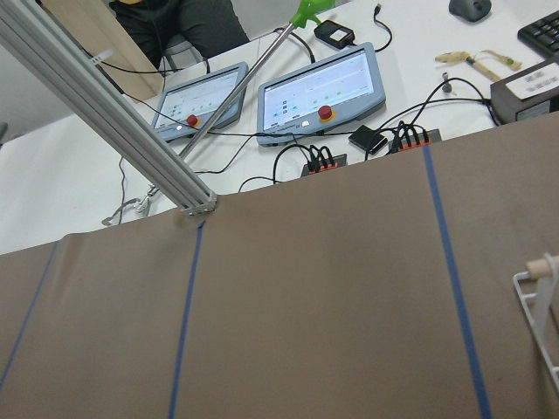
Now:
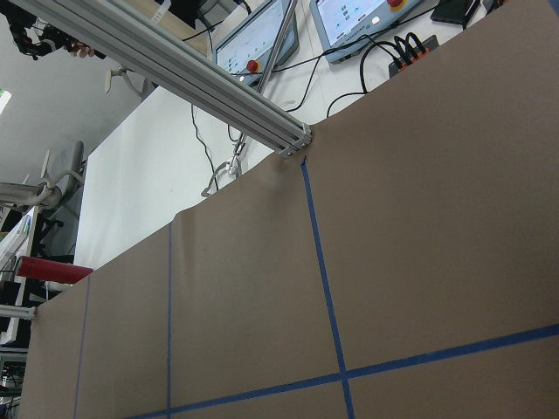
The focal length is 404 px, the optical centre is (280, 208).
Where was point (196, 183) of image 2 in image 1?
[102, 209]
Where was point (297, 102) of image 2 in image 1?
[220, 167]
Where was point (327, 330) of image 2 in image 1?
[166, 394]
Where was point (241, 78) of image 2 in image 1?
[179, 127]
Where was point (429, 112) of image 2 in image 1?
[315, 219]
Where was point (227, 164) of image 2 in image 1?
[137, 201]
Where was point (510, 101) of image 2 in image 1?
[375, 233]
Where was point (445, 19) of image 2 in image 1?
[358, 145]
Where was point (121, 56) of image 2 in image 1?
[51, 83]
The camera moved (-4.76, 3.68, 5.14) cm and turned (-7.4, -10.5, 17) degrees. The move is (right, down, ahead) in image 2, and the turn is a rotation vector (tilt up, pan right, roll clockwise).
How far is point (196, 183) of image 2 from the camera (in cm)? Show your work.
In image 1: (102, 209)
Lens distortion: small
Without the rotation = (102, 209) rotated by (7.4, 10.5, -17) degrees = (184, 197)
Parallax in y = 197 - 183 = 14 px
Pixels from centre = 197 - 208 = -11 px
Depth = (focal length * move down - pixels from centre * move ahead) / parallax = (404 * 3.68 - (-11) * 5.14) / 14 = (1486.72 - (-56.54)) / 14 = 1543.26 / 14 = 110.2 cm
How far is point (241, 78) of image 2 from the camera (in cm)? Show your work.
In image 1: (179, 127)
Lens distortion: small
Without the rotation = (179, 127) rotated by (7.4, 10.5, -17) degrees = (226, 98)
Parallax in y = 98 - 78 = 20 px
Pixels from centre = 98 - 208 = -110 px
Depth = (focal length * move down - pixels from centre * move ahead) / parallax = (404 * 3.68 - (-110) * 5.14) / 20 = (1486.72 - (-565.4)) / 20 = 2052.12 / 20 = 102.6 cm
